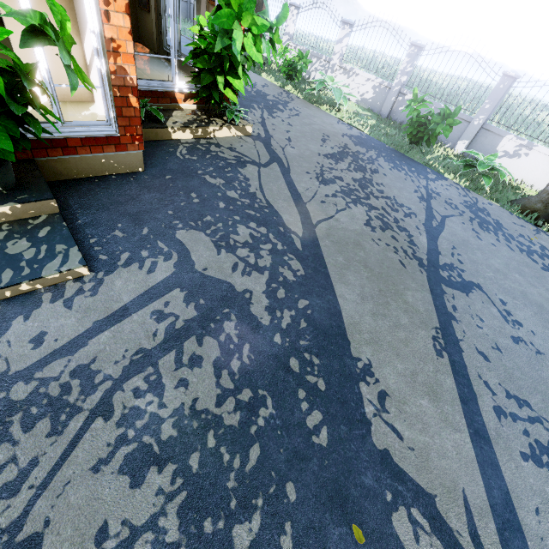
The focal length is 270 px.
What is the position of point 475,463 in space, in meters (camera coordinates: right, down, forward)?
(1.83, 1.72, 2.49)

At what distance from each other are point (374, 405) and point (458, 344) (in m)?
1.64

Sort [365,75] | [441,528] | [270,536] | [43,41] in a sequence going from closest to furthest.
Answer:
[270,536] < [441,528] < [43,41] < [365,75]

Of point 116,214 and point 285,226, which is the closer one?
point 116,214

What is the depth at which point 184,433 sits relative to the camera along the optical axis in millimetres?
2146

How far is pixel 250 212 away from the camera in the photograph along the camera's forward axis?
4.50 meters

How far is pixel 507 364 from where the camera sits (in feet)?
11.2

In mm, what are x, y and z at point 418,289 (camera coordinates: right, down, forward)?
(2135, 223, 4078)

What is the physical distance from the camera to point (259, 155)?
6.14 metres

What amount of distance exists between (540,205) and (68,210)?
33.4ft

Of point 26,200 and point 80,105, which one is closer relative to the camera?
point 26,200

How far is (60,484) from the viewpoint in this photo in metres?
1.80

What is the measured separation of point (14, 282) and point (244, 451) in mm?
2575

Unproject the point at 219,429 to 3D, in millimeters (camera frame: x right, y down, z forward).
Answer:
(-448, 1254, 2223)

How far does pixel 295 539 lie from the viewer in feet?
6.13

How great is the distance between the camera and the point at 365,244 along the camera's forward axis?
15.1ft

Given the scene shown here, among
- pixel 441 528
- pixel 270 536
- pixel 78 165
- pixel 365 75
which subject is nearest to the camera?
pixel 270 536

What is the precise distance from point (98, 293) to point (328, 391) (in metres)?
2.53

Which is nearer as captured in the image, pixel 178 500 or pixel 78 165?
pixel 178 500

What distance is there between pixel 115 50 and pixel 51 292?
306 cm

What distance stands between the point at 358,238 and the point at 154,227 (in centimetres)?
322

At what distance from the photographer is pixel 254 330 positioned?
2943mm

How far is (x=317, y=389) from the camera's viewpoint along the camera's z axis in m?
2.64
